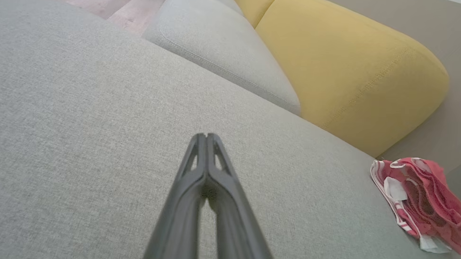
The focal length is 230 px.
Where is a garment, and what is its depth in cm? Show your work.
Location: (424, 205)
Endpoints: (398, 159), (452, 250)
Apparent size = √((452 - 398)² + (250 - 159)²) = 106 px
True size ≈ 18.3 cm
Distance = focal length × true size / apparent size = 230 × 18.3 / 106 = 39.7 cm
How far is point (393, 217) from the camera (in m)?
0.386
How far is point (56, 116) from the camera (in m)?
0.213
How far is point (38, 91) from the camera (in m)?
0.224
